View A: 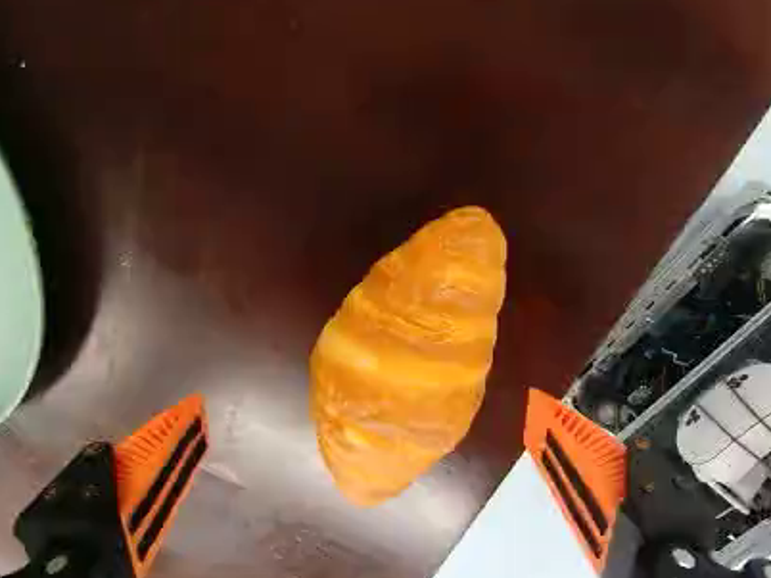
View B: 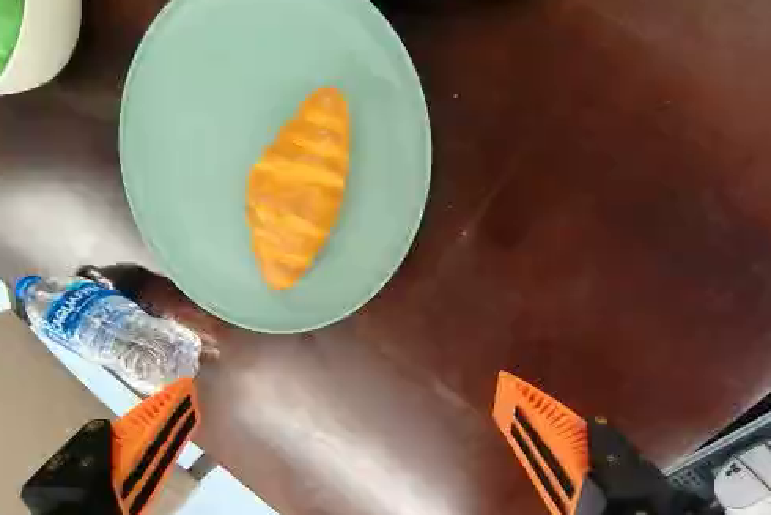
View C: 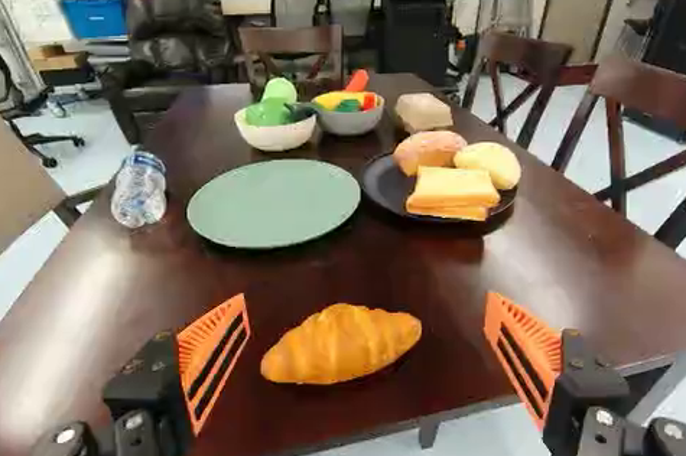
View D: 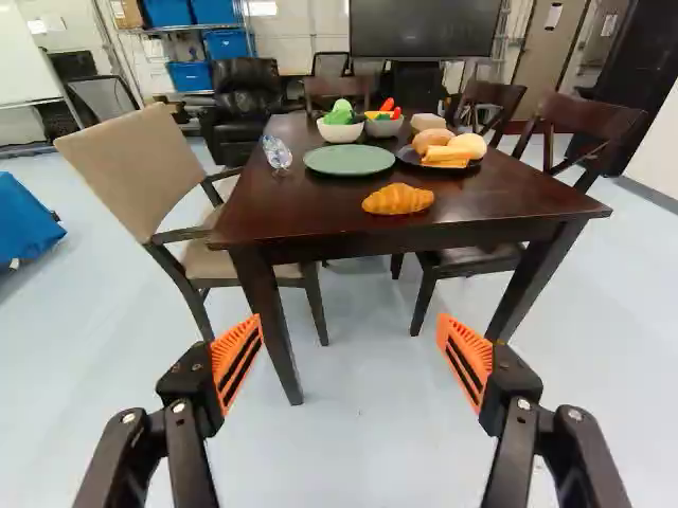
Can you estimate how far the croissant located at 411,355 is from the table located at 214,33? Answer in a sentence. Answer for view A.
I get 0.137 meters.
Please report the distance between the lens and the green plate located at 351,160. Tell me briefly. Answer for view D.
Somewhere near 0.722 meters.
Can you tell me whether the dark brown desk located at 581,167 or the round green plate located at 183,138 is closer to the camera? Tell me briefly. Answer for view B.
The dark brown desk.
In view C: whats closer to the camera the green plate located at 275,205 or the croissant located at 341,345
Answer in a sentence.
The croissant is nearer the lens.
